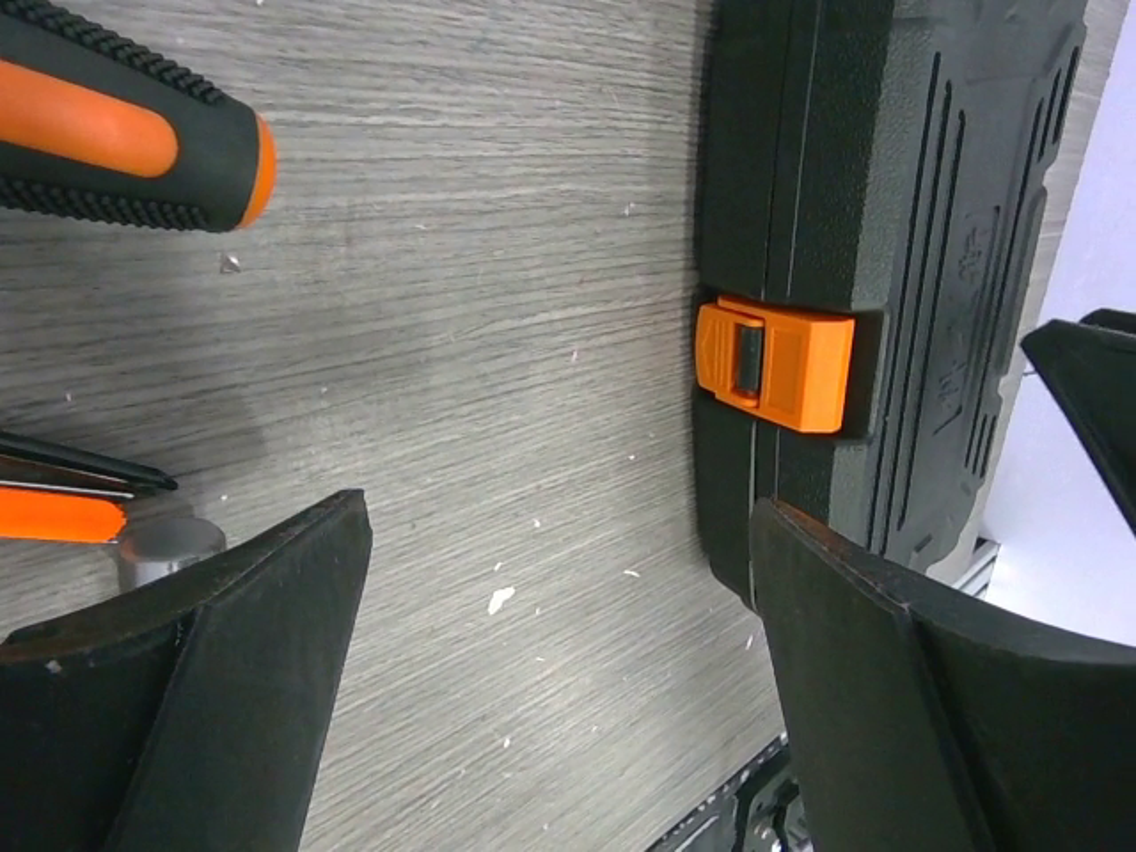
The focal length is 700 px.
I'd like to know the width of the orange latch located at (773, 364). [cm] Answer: Somewhere near 3.7 centimetres.
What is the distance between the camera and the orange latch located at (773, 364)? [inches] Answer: I'd estimate 8.8 inches.
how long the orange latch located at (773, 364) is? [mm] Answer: Best guess, 54 millimetres.
